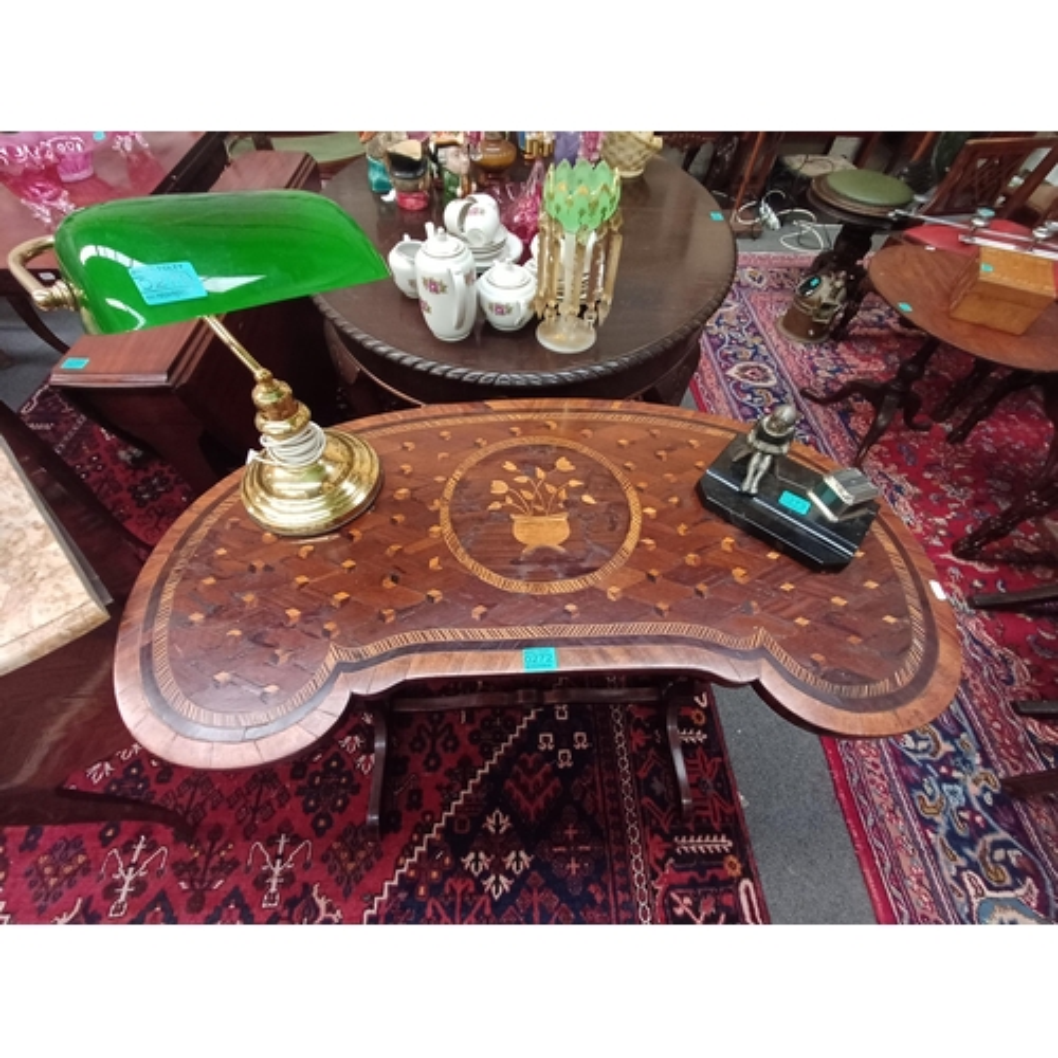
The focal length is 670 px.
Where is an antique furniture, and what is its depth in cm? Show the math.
Location: (515, 591)
Opposite edges: (128, 610), (934, 572)
Apparent size = √((934 - 128)² + (610 - 572)²) = 807 px
Physical size ≈ 102.3 cm
Depth = focal length · physical size / apparent size = 670 · 102.3 / 807 = 84.9 cm
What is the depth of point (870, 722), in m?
0.779
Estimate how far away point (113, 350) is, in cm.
122.9
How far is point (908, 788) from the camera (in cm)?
126.4
